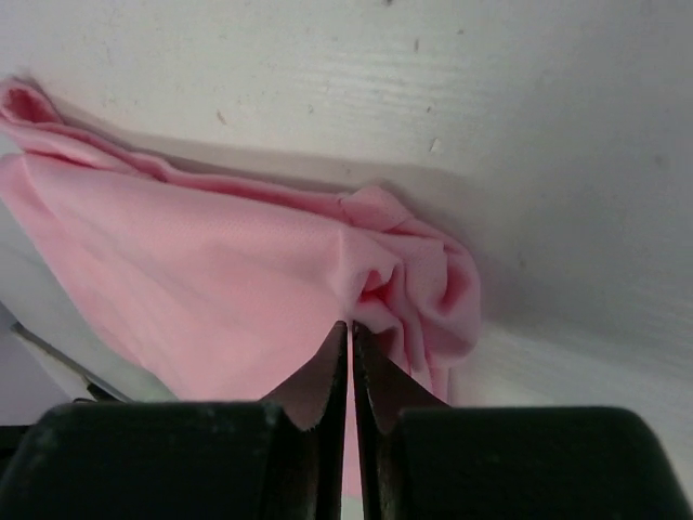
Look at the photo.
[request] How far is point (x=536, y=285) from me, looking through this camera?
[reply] About 4.5 inches from the camera.
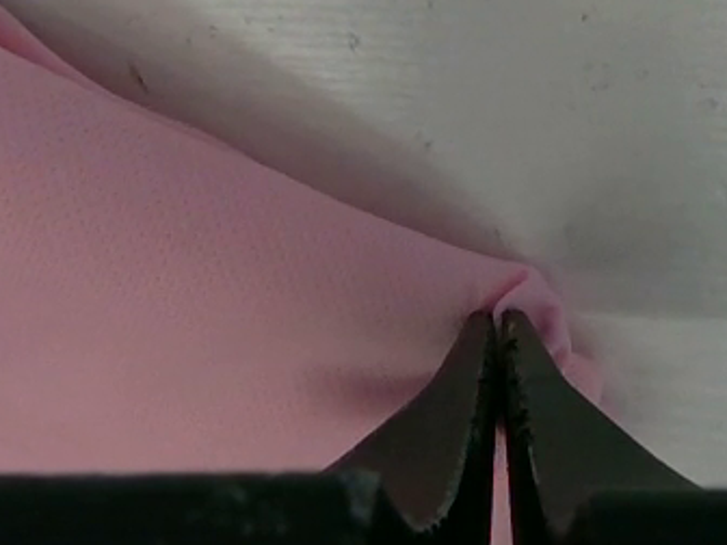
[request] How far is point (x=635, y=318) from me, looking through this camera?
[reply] About 5.9 inches from the camera.
